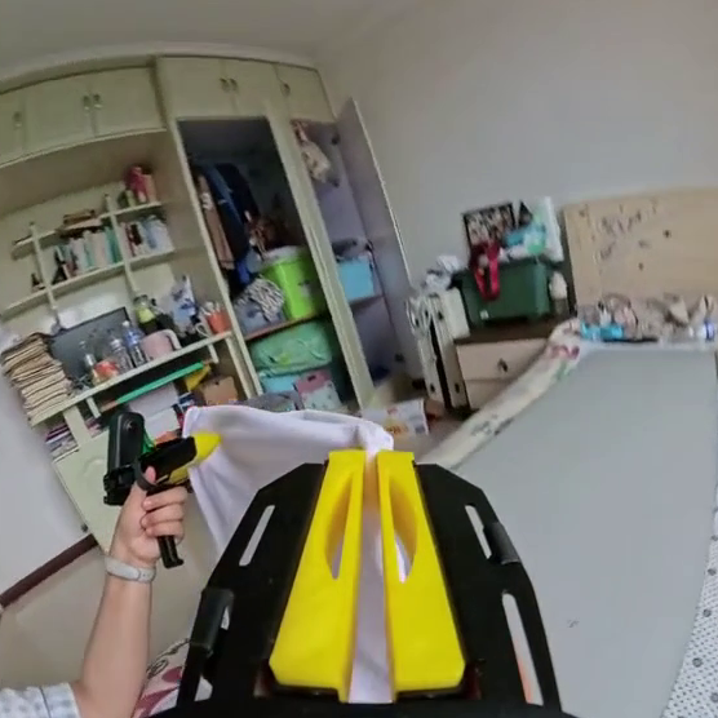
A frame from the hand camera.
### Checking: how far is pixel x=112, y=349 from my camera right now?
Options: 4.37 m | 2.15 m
2.15 m

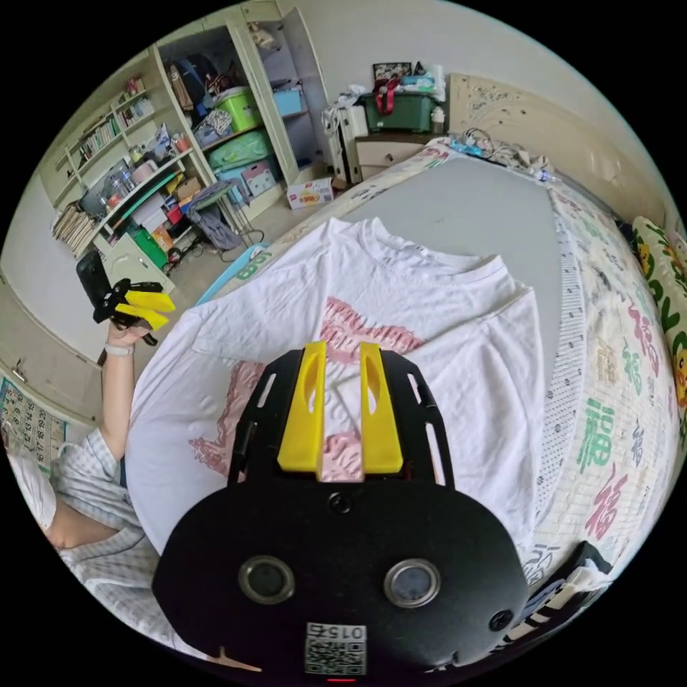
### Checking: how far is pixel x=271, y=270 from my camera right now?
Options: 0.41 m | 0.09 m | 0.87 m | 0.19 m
0.41 m

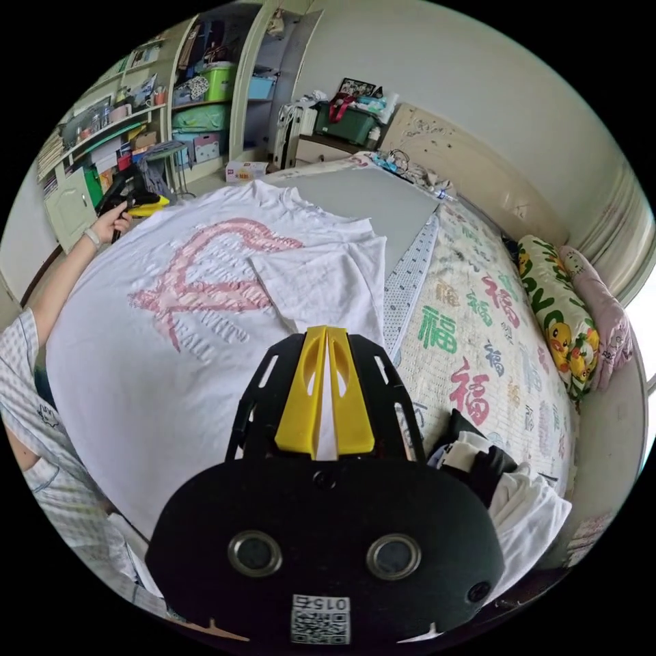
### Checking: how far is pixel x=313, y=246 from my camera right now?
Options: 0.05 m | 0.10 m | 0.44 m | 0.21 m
0.44 m

